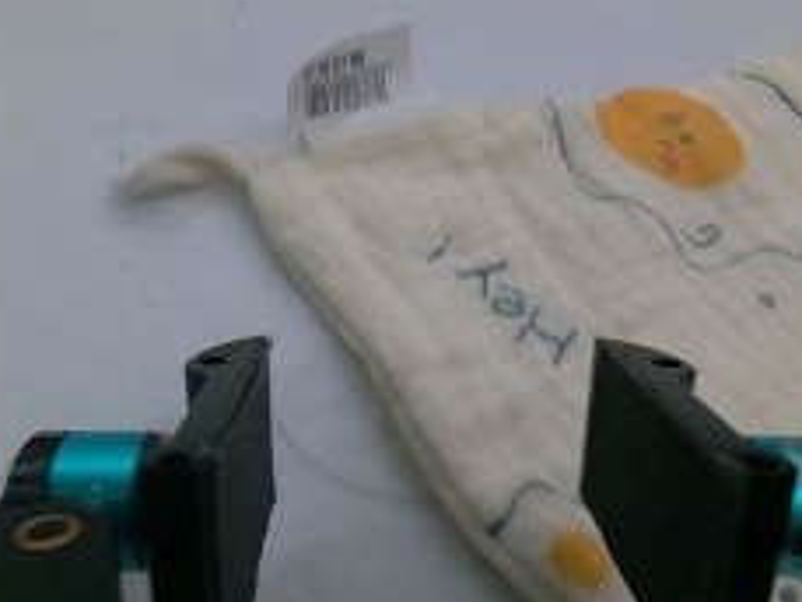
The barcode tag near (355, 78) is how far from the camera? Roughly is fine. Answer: It's 18 cm away.
